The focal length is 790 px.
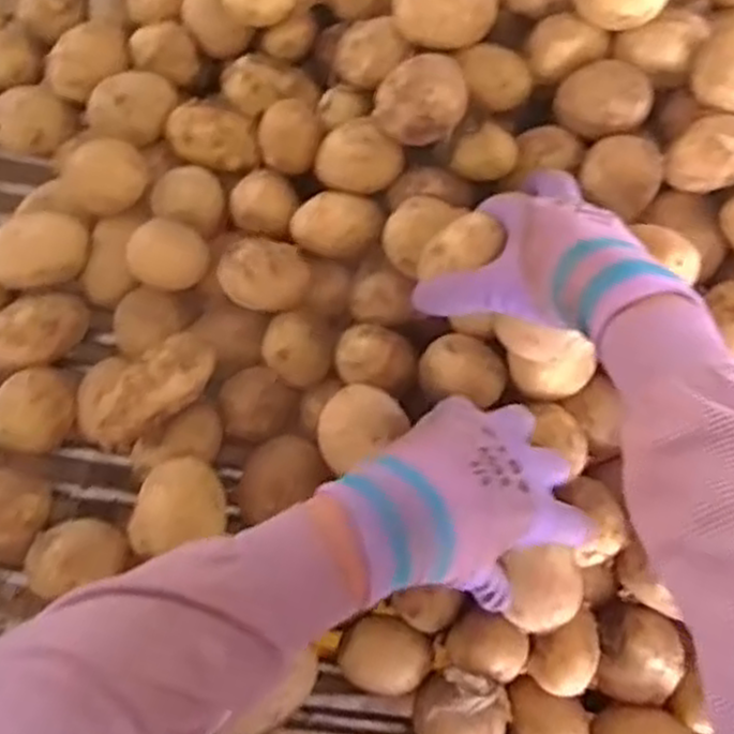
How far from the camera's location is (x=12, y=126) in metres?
0.612

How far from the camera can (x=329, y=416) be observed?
0.521 m

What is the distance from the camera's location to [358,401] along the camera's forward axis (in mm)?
518

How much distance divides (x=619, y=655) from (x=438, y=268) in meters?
0.276

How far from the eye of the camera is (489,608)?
0.507m

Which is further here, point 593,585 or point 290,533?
point 593,585

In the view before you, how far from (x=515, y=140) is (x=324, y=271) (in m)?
0.170

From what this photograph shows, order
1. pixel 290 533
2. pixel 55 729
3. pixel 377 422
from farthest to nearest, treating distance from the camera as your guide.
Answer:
1. pixel 377 422
2. pixel 290 533
3. pixel 55 729

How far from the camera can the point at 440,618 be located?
1.748 ft

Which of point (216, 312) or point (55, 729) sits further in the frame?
point (216, 312)

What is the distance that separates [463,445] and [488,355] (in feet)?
0.359

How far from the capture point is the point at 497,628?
0.523m

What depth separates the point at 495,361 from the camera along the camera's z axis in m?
0.545

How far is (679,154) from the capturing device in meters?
0.512

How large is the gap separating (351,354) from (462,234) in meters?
0.117

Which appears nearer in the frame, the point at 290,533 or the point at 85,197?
the point at 290,533

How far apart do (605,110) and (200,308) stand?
32.3 cm

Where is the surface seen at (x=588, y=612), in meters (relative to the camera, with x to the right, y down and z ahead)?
(0.144, 0.152, 0.543)

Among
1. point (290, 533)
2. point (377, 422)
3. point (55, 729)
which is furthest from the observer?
point (377, 422)

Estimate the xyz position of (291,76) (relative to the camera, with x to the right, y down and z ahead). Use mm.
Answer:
(-60, -235, 597)

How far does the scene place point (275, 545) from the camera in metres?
0.393

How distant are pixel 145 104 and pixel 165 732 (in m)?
0.427

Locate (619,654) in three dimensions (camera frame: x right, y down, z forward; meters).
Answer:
(0.162, 0.177, 0.541)
